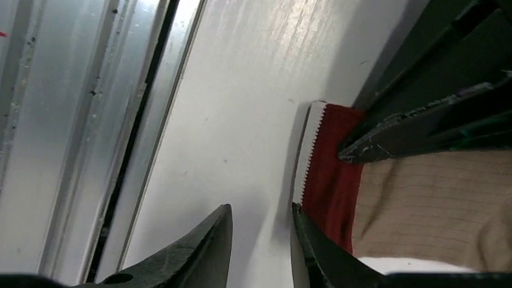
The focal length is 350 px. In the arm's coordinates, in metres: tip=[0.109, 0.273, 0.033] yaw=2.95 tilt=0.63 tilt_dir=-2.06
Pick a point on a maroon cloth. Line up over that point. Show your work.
Maroon cloth: at (333, 180)
Going straight down, the gripper lands at: (250, 192)
Gap right in the picture ≈ 0.039 m
Gap up in the picture ≈ 0.007 m
Picture right, in the arm's axes = (cos(yaw), sin(yaw)) = (cos(2.95), sin(2.95)) = (-0.982, 0.190)
Picture up, in the arm's axes = (-sin(yaw), cos(yaw)) = (-0.190, -0.982)
Move = gap right × picture right + gap up × picture up = 0.039 × (-0.982, 0.190) + 0.007 × (-0.190, -0.982) = (-0.040, 0.001) m
New position = tip + move = (0.109, 0.273) + (-0.040, 0.001) = (0.069, 0.274) m
Distance to move = √((-0.040)² + 0.001²) = 0.040 m
Already lined up (within 0.02 m)? 0.040 ≥ 0.02, so no
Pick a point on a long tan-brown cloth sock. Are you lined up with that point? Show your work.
Long tan-brown cloth sock: at (468, 209)
Going straight down, the gripper lands at: (250, 192)
Gap right in the picture ≈ 0.129 m
Gap up in the picture ≈ -0.021 m
Picture right, in the arm's axes = (cos(yaw), sin(yaw)) = (cos(2.95), sin(2.95)) = (-0.982, 0.190)
Picture up, in the arm's axes = (-sin(yaw), cos(yaw)) = (-0.190, -0.982)
Move = gap right × picture right + gap up × picture up = 0.129 × (-0.982, 0.190) + (-0.021) × (-0.190, -0.982) = (-0.123, 0.045) m
New position = tip + move = (0.109, 0.273) + (-0.123, 0.045) = (-0.014, 0.318) m
Distance to move = √((-0.123)² + 0.045²) = 0.131 m
Lined up (within 0.02 m)? 0.131 ≥ 0.02, so no
